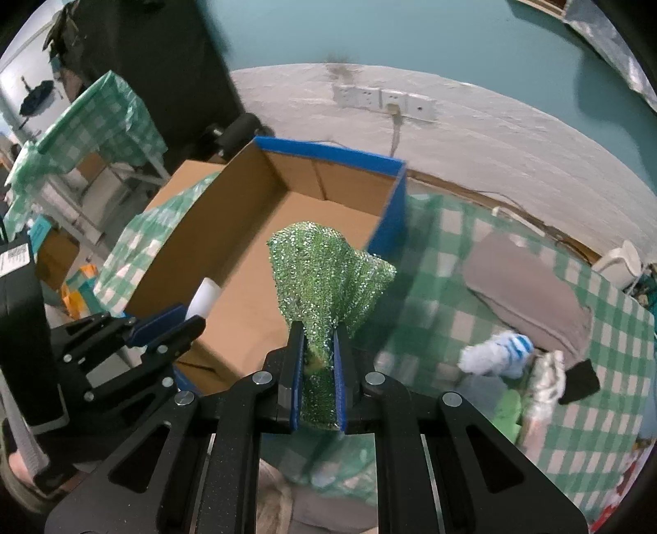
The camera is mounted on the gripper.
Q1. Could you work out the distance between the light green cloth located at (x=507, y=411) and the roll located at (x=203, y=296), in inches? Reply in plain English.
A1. distance from the light green cloth located at (x=507, y=411) to the roll located at (x=203, y=296) is roughly 13.7 in

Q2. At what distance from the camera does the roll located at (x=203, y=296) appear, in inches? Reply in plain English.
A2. The range from the camera to the roll located at (x=203, y=296) is 7.1 in.

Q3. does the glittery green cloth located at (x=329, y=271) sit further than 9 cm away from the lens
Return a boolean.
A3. True

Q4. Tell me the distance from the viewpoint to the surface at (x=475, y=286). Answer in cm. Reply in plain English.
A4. The surface at (x=475, y=286) has a depth from the camera of 25.5 cm.

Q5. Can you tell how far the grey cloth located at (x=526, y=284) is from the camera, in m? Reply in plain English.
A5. The grey cloth located at (x=526, y=284) has a depth from the camera of 0.223 m.

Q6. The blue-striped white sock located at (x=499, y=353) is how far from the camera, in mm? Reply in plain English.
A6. The blue-striped white sock located at (x=499, y=353) lies at roughly 203 mm from the camera.

